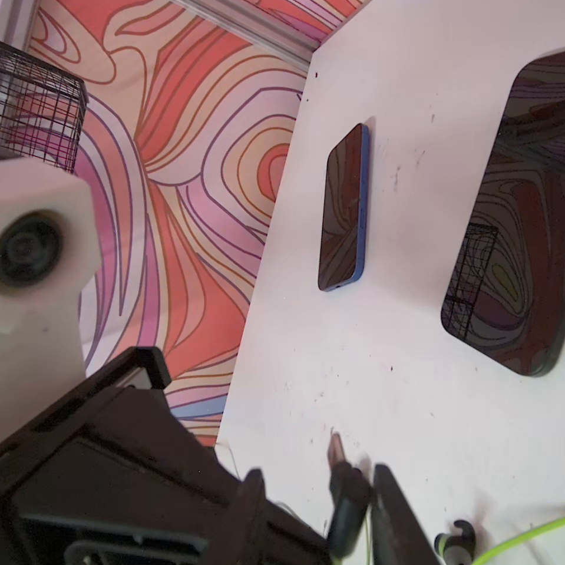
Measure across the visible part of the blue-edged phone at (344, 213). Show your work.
True size ≈ 15.2 cm
Endpoints: (340, 286), (350, 131)
Size in pixels = sqrt((350 - 340)^2 + (286 - 131)^2) = 155 px
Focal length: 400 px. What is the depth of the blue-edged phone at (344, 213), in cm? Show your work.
Depth = focal length * true size / size in pixels = 400 * 15.2 / 155 = 39.2 cm
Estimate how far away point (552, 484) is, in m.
0.170
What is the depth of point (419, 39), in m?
0.350
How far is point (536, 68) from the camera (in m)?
0.221
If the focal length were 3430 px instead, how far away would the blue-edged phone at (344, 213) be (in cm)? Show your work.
Depth = focal length * true size / size in pixels = 3430 * 15.2 / 155 = 336.4 cm
